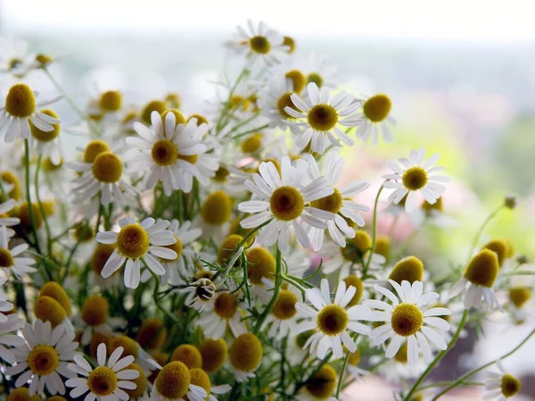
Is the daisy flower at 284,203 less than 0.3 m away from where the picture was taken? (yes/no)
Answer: yes
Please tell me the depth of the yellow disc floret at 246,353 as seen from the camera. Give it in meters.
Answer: 0.252 m
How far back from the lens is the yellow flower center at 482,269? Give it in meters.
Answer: 0.253 m
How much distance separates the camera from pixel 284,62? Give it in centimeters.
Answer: 29.4 cm
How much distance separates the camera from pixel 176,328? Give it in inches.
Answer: 10.8 in
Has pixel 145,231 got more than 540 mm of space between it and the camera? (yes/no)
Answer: no
